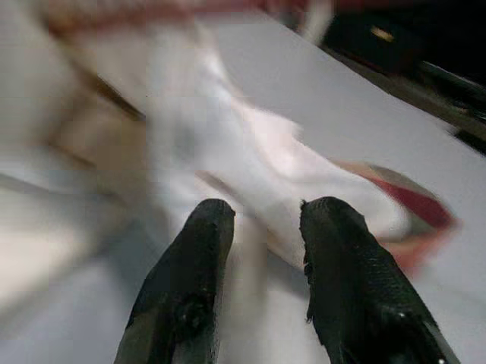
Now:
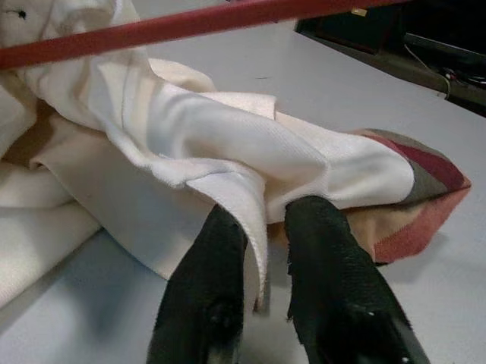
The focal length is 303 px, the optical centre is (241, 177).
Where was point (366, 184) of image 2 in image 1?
hidden
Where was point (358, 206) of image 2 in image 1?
hidden
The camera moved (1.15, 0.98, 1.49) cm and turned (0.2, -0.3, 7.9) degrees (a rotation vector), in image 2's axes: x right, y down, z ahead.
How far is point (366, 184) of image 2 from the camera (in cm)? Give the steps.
Same point in image 1: hidden, so can't triangulate
Depth ≈ 10.7 cm
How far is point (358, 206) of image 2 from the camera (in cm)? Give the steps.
Same point in image 1: hidden, so can't triangulate
Depth ≈ 11.4 cm
